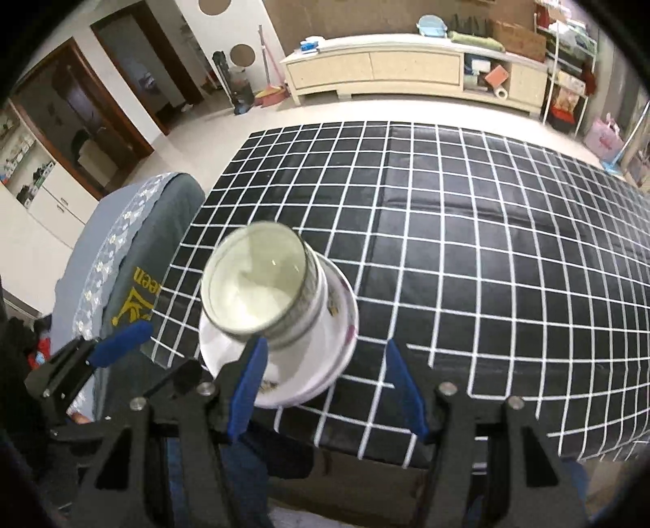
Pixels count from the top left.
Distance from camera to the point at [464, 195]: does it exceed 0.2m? Yes
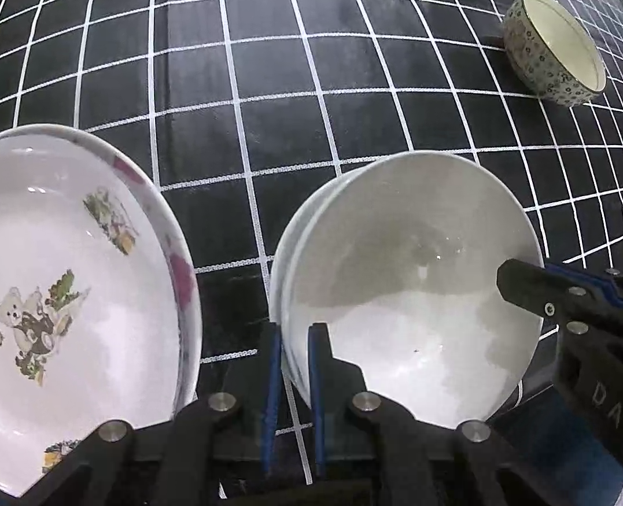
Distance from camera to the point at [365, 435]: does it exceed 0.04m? Yes
